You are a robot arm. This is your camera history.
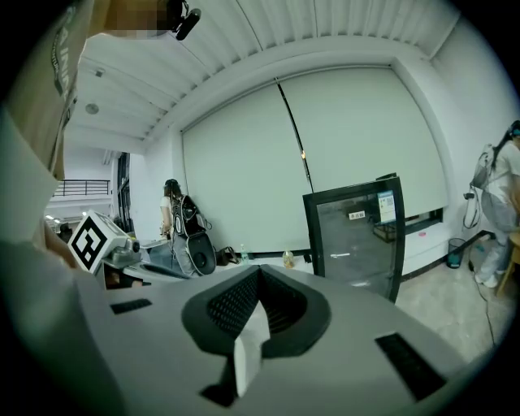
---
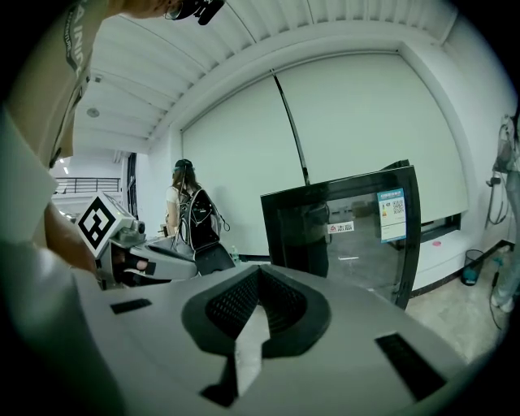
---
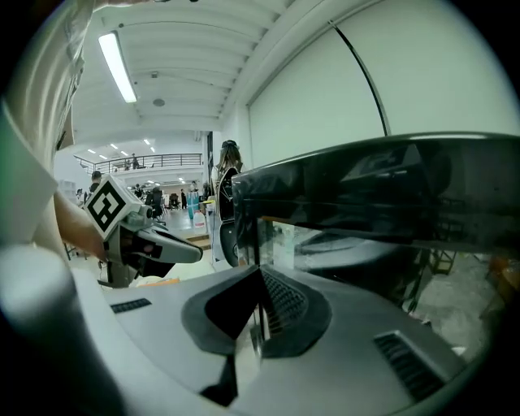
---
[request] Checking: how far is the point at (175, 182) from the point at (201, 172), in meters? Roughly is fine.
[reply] 1.4 m.
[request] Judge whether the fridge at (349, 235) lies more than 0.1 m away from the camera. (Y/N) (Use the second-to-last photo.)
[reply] Y.
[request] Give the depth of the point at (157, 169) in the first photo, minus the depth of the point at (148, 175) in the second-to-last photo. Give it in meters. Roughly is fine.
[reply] -0.3 m.
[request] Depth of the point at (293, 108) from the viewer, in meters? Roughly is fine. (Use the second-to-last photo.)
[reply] 1.0 m.
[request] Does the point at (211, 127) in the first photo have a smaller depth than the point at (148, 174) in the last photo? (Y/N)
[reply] Y.
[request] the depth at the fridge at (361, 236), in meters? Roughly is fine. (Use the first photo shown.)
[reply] 0.4 m.
